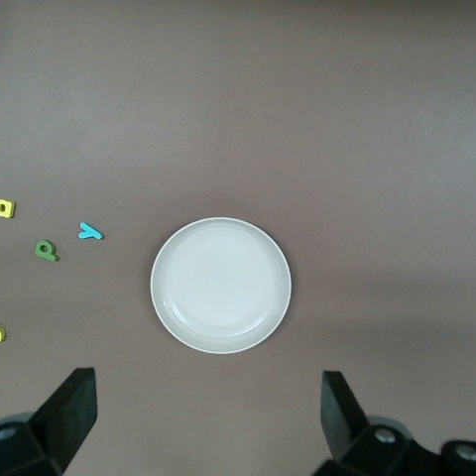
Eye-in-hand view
I'm about to grab the beige plate. How wide is it? Answer: Around 20.1 centimetres.
